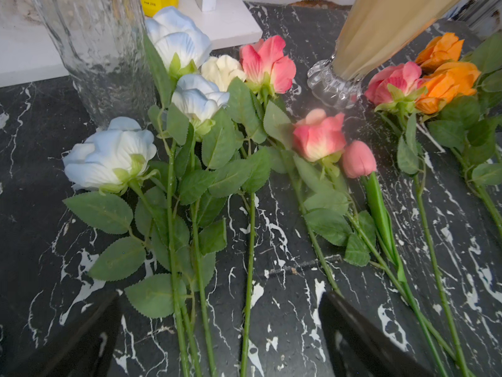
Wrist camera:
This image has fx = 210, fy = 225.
(1) Looking down from my wrist, is the white rose stem @ <194, 210> off to my left? Reply YES or NO.
Solution: YES
(2) Forward gap along the gripper's pointing direction between gripper tips and the white rose stem @ <194, 210>?
Solution: 0.124 metres
